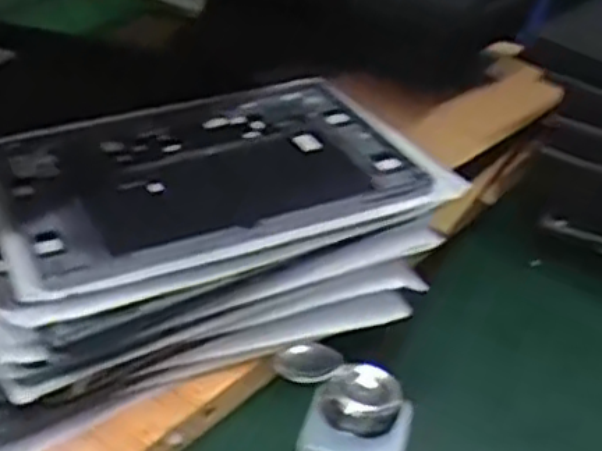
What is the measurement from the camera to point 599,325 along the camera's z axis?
2.843 feet

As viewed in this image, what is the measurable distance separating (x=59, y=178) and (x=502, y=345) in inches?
20.76

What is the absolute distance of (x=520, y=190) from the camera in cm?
70.4

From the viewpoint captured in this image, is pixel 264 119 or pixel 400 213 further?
pixel 264 119

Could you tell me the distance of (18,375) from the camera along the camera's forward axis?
0.472 meters

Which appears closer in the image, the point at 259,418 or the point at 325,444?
the point at 325,444

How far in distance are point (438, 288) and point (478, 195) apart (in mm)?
165

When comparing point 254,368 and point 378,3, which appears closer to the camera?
point 254,368

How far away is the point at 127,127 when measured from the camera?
61.7cm

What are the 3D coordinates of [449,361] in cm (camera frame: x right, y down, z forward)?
(16.1, 14.8, 96.1)

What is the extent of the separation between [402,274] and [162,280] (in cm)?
16.7

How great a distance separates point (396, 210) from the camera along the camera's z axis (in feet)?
1.825

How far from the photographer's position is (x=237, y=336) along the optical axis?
54.1cm

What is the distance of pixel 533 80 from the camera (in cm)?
73.7

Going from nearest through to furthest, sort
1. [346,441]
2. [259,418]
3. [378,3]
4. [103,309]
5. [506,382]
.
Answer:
1. [346,441]
2. [103,309]
3. [259,418]
4. [378,3]
5. [506,382]

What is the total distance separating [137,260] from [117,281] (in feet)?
0.066

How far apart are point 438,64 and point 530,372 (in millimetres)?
382

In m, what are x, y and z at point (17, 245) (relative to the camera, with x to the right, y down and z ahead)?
(-0.167, 0.012, 0.514)

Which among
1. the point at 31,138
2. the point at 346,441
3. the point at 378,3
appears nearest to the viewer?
the point at 346,441

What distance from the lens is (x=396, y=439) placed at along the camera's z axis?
44.5 cm

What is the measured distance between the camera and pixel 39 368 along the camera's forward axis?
467 mm

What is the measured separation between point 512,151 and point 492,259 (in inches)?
5.55

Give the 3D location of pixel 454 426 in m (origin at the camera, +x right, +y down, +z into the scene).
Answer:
(0.180, 0.236, 1.032)
